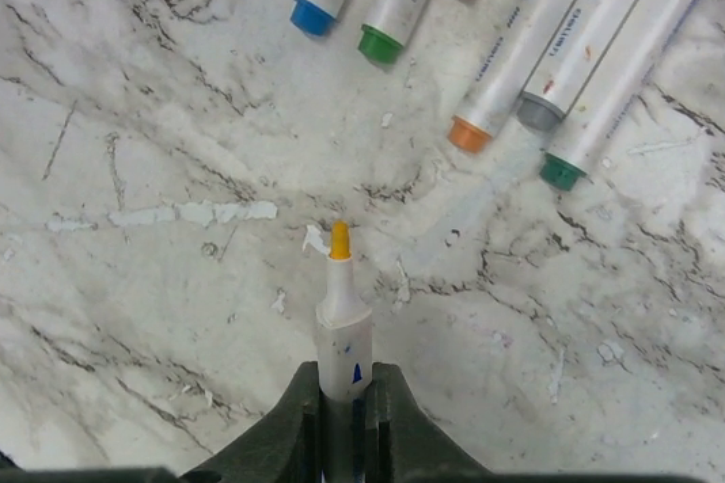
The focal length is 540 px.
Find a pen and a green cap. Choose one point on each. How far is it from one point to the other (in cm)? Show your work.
Pen: pixel (344, 319), depth ~ 12.3 cm
Green cap: pixel (380, 48), depth ~ 14.5 cm
Gap across the image ~ 7.4 cm
Depth gap = 14.5 - 12.3 = 2.2 cm
Straight-line distance = sqrt(gap across the image**2 + depth gap**2) = sqrt(7.4**2 + 2.2**2) = 7.7 cm
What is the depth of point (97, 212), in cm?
18.9
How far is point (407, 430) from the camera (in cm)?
9.5
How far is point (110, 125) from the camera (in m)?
0.178
